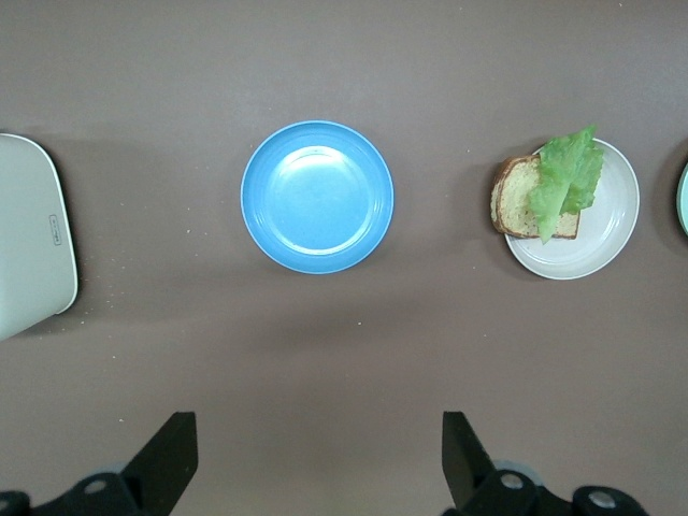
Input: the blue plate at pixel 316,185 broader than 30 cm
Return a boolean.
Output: false
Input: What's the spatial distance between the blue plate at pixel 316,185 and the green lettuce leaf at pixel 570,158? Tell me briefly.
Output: Looks like 32.8 cm.
